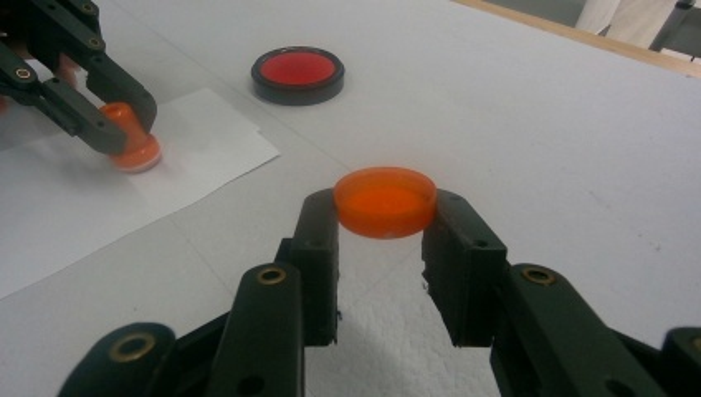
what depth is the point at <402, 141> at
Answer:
22.8 cm.
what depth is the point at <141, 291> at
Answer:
15.0 cm.
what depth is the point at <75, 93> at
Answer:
17.0 cm.
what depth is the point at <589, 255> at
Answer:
17.0 cm.
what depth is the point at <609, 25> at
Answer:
187.9 cm.
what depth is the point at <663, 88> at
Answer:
28.6 cm.
